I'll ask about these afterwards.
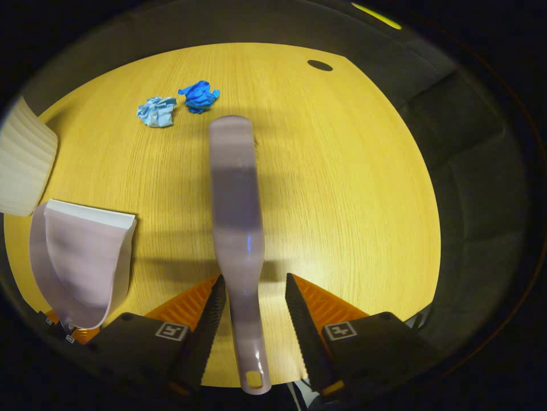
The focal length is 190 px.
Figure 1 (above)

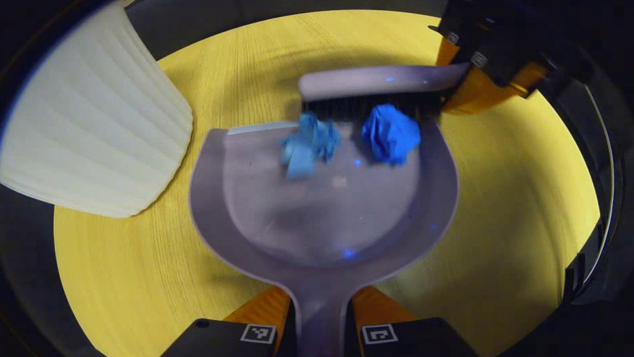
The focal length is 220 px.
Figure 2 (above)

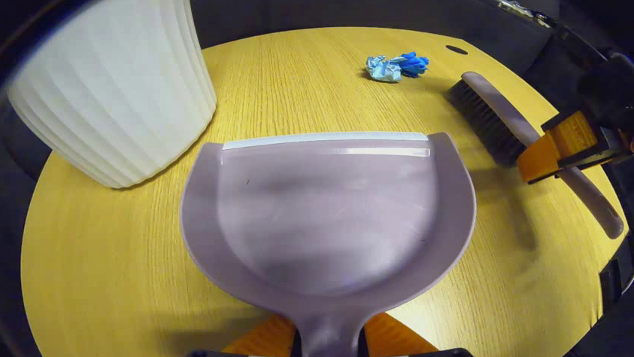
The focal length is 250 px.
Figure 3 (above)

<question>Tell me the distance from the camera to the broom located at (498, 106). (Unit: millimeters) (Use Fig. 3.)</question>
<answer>I'd estimate 197 millimeters.</answer>
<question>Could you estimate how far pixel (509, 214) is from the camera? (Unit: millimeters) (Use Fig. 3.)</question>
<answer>Around 180 millimeters.</answer>
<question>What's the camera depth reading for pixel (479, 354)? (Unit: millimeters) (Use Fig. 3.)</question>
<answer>Close to 105 millimeters.</answer>
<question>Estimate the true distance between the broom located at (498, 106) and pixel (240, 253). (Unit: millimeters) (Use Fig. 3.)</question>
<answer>Around 297 millimeters.</answer>
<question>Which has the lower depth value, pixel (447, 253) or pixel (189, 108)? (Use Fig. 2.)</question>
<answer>That's pixel (447, 253).</answer>
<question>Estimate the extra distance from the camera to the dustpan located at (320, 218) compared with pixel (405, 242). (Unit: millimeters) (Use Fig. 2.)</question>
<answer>It's 24 millimeters farther away.</answer>
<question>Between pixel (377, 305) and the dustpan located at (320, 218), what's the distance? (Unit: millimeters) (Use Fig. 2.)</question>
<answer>Looks like 87 millimeters.</answer>
